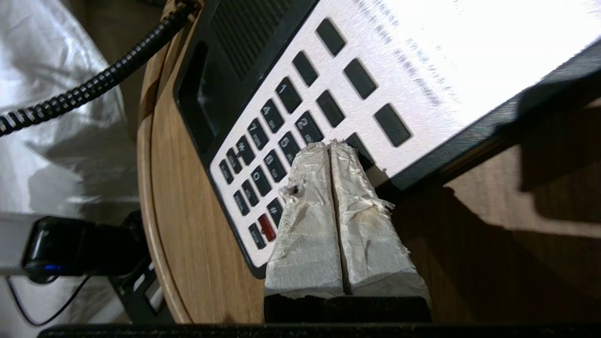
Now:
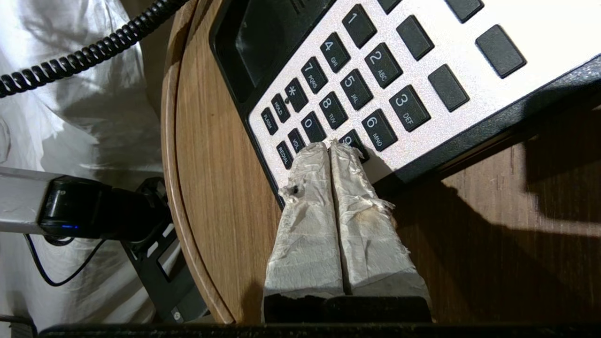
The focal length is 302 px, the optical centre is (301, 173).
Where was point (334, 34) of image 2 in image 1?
[270, 101]
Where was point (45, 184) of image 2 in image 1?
[29, 226]
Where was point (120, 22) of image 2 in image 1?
[98, 68]
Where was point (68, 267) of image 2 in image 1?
[54, 305]
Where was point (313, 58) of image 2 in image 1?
[256, 120]
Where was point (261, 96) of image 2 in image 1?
[218, 149]
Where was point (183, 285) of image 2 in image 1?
[169, 318]
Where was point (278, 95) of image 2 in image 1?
[232, 148]
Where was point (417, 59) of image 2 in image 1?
[332, 128]
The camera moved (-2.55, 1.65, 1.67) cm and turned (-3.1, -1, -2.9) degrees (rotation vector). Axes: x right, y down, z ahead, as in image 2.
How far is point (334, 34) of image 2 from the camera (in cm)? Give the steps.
Match in image 1: (270, 101)
Lens distortion: small
Without the rotation = (270, 101) rotated by (3.1, 1, 2.9) degrees = (279, 82)
Shift in x = 279 − 334 = -55 px
Pixels from centre = 279 − 301 = -22 px
Depth = (focal length × move right − pixels from centre × move ahead) / shift = (302 × (-2.55) − (-22) × 1.67) / (-55) = (-770.1 − (-36.74)) / (-55) = -733.36 / (-55) = 13.3 cm
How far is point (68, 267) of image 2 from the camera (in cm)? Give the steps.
Match in image 1: (54, 305)
Lens distortion: small
Without the rotation = (54, 305) rotated by (3.1, 1, 2.9) degrees = (62, 272)
Shift in x = 62 − 68 = -6 px, too small to triangulate
Estimated depth ≈ 64.0 cm
